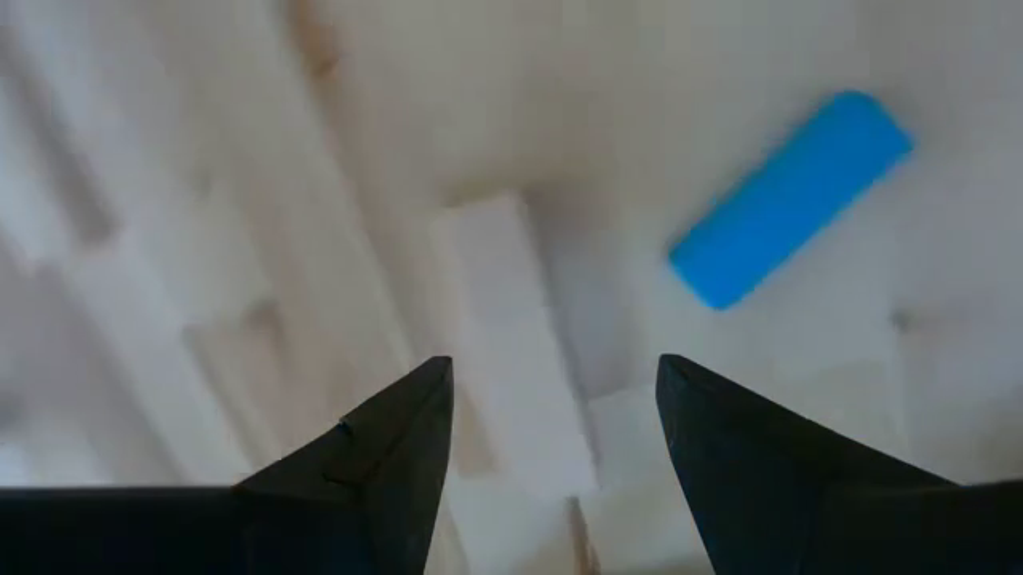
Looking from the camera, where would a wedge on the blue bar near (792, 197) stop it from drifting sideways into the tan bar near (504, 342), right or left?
left
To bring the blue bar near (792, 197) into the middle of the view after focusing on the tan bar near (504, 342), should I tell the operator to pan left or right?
right
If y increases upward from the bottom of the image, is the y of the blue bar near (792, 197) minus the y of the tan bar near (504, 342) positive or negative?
positive
